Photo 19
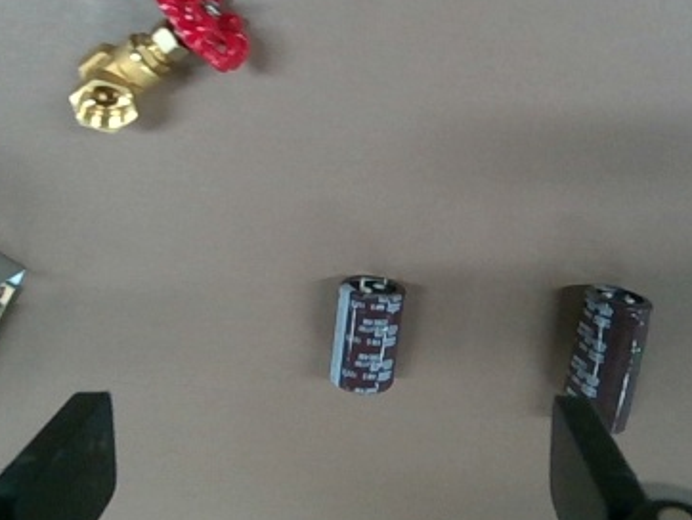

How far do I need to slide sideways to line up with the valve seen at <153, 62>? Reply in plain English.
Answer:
About 8.4 cm left, I think.
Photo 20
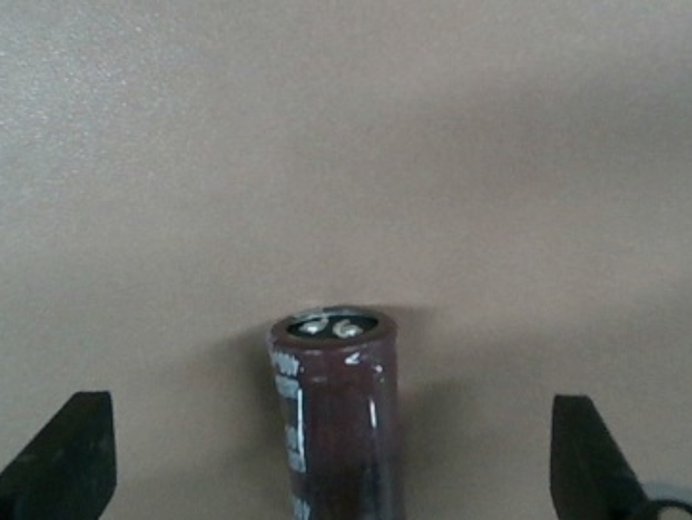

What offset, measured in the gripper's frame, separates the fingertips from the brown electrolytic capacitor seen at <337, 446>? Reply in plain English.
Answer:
I'd say 0.1 cm right, 0.0 cm down and 0.5 cm back.
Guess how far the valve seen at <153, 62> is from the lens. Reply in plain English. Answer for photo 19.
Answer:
Somewhere near 30.9 cm.
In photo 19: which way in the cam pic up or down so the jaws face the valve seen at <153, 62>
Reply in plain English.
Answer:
I'd say up.
